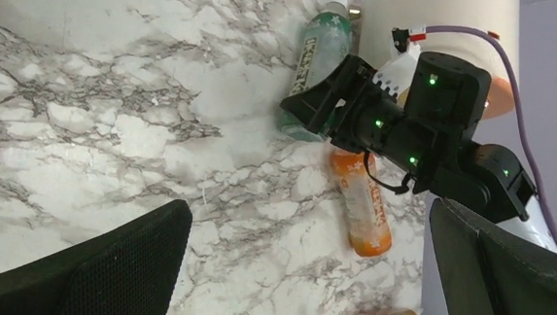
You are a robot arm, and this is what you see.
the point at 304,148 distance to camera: 24.4in
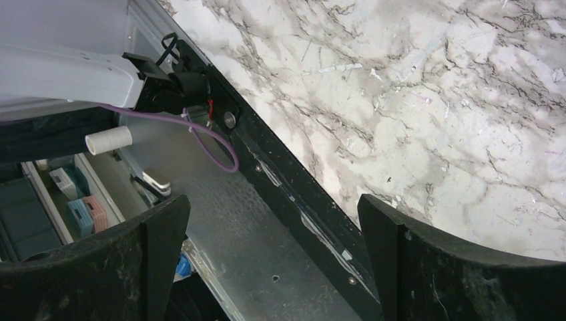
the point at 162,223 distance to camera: 4.5in
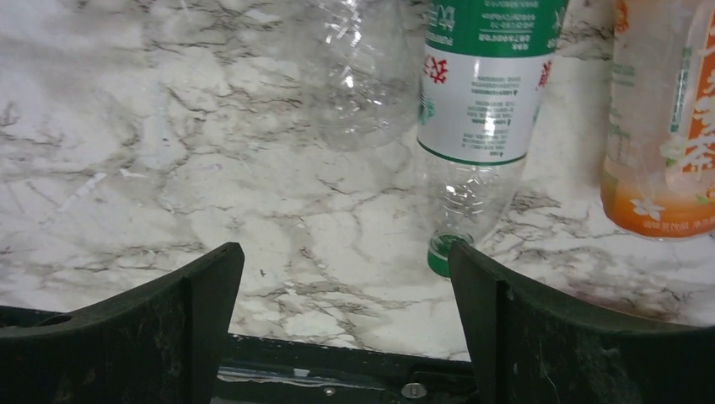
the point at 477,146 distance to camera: 7.2in
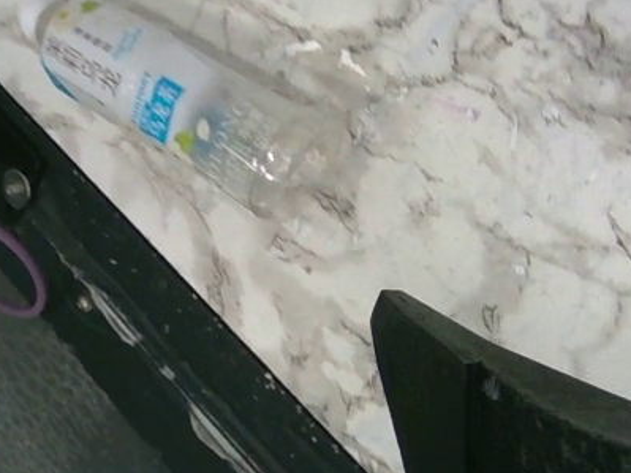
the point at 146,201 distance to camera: 17.3in
